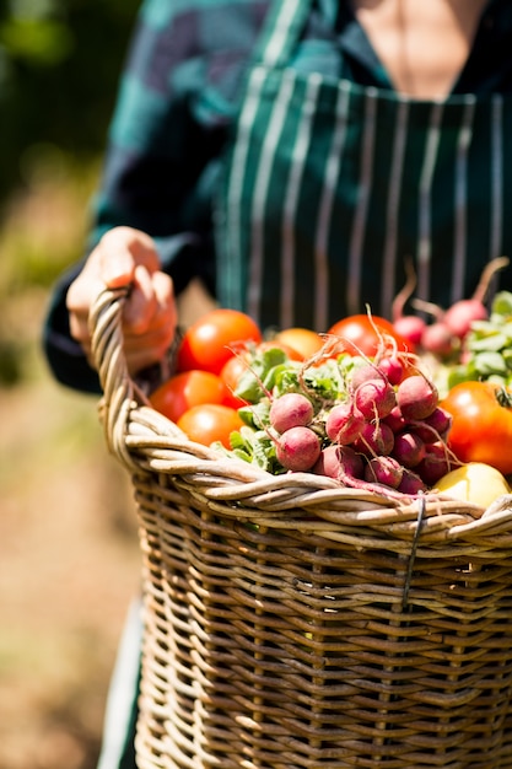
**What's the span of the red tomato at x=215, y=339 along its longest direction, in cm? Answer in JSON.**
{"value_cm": 7.0}

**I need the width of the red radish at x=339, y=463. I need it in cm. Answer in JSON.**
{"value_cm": 3.1}

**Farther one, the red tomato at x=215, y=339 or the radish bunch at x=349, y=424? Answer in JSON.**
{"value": "red tomato"}

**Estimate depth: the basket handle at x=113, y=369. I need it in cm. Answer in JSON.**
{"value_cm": 115.7}

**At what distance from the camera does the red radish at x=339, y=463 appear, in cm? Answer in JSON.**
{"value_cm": 106.1}

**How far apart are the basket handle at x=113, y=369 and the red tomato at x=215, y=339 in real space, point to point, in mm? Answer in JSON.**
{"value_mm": 120}

